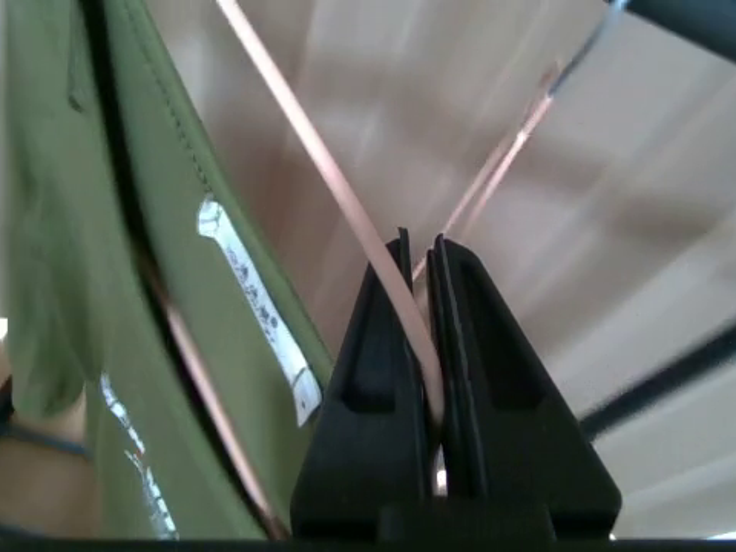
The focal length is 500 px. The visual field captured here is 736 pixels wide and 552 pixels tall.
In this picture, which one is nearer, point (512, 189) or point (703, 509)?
point (512, 189)

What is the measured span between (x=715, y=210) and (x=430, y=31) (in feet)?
1.143

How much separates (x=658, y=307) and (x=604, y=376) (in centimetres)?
19.6

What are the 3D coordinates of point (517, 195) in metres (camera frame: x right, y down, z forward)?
(0.160, -0.086, 0.521)

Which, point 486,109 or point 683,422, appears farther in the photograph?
point 683,422

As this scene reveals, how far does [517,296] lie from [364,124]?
1.030ft

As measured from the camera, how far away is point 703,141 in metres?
0.433

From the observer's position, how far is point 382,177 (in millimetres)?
535

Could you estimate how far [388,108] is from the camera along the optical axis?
0.467 m

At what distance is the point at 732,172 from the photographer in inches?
17.88

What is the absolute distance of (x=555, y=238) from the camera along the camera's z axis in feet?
1.824

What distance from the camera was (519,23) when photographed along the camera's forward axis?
379 mm

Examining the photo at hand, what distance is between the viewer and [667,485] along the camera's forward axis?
924 millimetres

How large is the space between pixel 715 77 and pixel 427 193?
27.7cm

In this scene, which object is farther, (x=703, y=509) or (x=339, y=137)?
(x=703, y=509)

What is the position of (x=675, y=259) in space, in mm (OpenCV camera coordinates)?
(357, -19, 558)

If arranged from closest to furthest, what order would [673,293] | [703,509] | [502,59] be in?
[502,59], [673,293], [703,509]

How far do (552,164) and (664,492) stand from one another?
81.5cm

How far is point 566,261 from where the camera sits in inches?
23.01

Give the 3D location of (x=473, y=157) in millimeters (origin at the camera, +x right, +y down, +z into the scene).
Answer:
(106, -119, 493)

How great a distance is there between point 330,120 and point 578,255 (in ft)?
1.060

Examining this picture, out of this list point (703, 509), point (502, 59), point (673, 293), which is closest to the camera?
point (502, 59)

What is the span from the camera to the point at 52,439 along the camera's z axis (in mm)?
891
